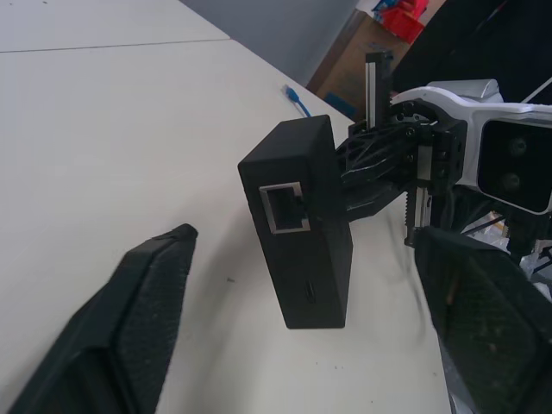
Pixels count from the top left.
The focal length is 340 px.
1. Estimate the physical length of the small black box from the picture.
about 73 millimeters
